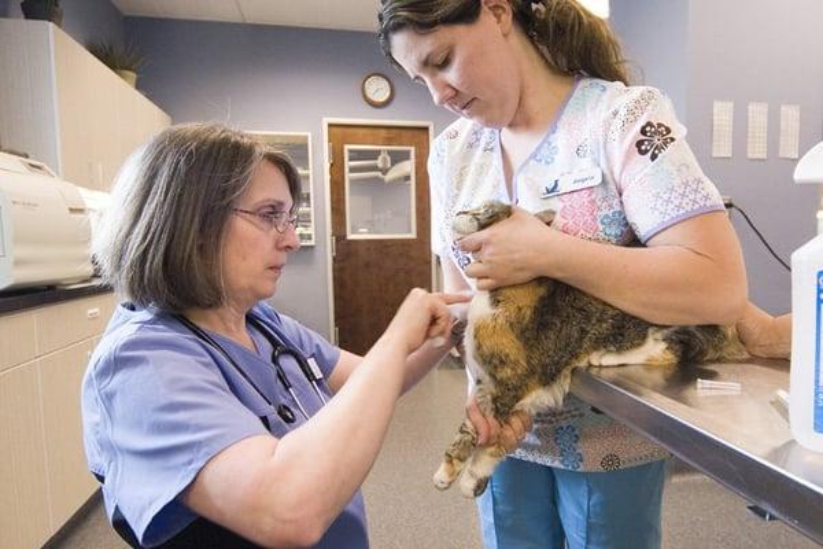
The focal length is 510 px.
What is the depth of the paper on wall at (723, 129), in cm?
224.6
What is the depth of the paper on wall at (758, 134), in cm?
225.6
